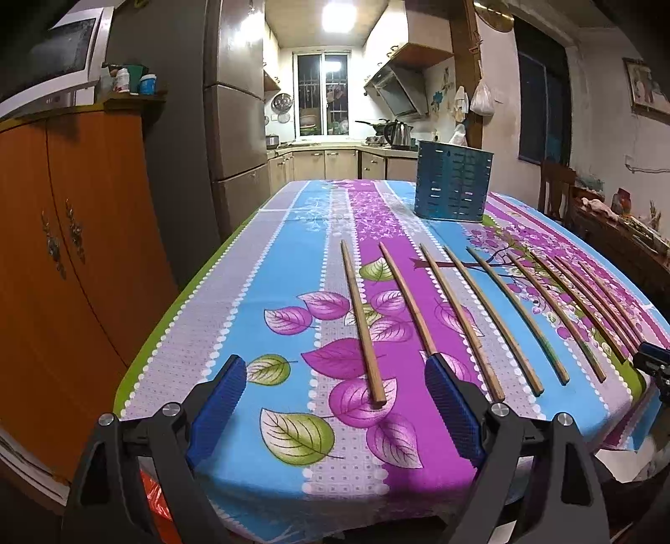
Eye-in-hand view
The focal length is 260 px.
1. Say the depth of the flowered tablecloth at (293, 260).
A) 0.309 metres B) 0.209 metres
A
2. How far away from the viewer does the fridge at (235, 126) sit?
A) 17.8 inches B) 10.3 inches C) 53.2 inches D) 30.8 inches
D
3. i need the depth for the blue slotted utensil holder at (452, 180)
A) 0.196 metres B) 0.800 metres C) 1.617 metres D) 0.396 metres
D
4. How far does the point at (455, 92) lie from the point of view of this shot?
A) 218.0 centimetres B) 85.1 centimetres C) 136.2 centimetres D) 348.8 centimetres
C
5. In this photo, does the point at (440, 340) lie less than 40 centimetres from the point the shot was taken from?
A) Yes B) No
A
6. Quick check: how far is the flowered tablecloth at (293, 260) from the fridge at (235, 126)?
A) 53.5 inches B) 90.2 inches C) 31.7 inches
C
